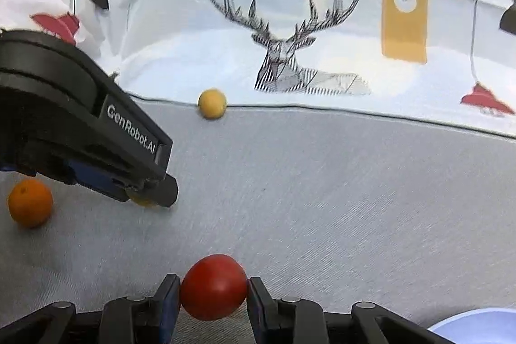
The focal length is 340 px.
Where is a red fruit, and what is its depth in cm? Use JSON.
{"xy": [213, 290], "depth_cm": 12.9}
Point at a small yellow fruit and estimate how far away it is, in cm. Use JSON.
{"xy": [213, 102], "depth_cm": 29.8}
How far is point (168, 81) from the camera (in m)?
0.357
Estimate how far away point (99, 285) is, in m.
0.210
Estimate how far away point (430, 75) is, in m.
0.316
